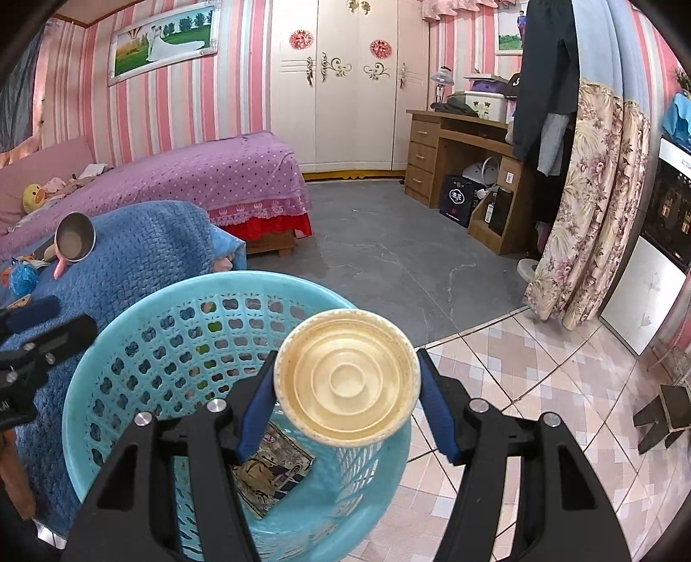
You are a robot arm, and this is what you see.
Depth estimate for the spot at column 154, row 130, please. Use a full sentence.
Answer:
In camera coordinates, the spot at column 154, row 130 has a depth of 1.9 metres.
depth from camera for the cream plastic cup
Use a full sentence. If something is missing from the image, reply "None".
Answer:
The camera sees the cream plastic cup at a depth of 0.1 metres.
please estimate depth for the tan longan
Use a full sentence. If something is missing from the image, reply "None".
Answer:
None
